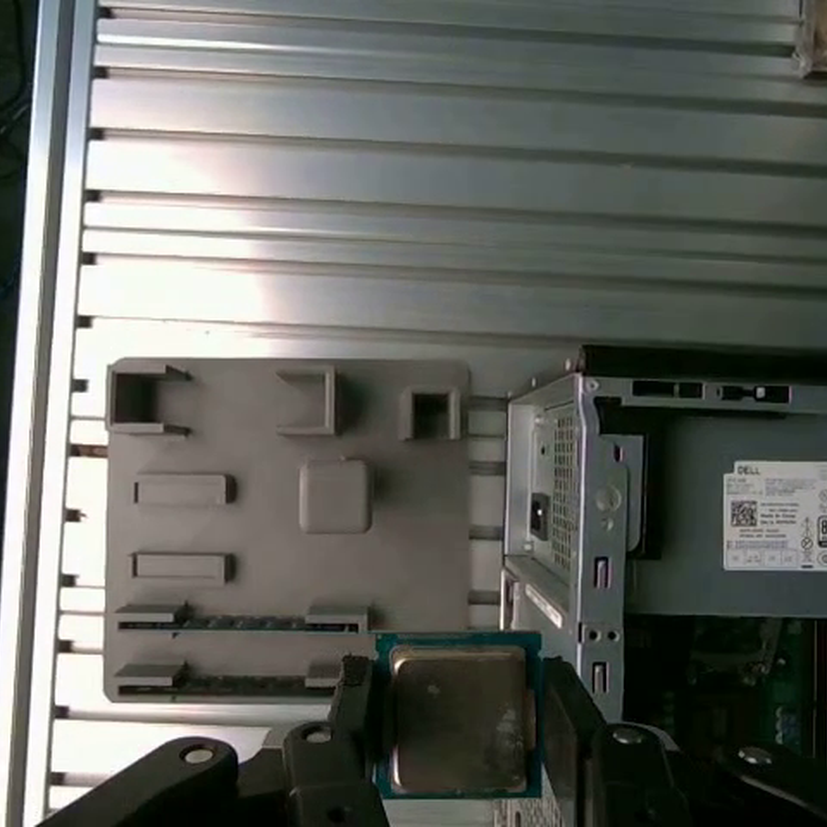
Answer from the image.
Q1. Please give distance of the square seat near (333, 497) from the cpu near (457, 717). (Unit: inches)
A1. 5.4

Q2. Check whether the square seat measures more than 0.59 in from side to side. (yes/no)
A2. Yes

Q3. Depth of the square seat from the viewer in inches?
A3. 10.8

Q4. Quick one: depth of the cpu in inches?
A4. 5.9

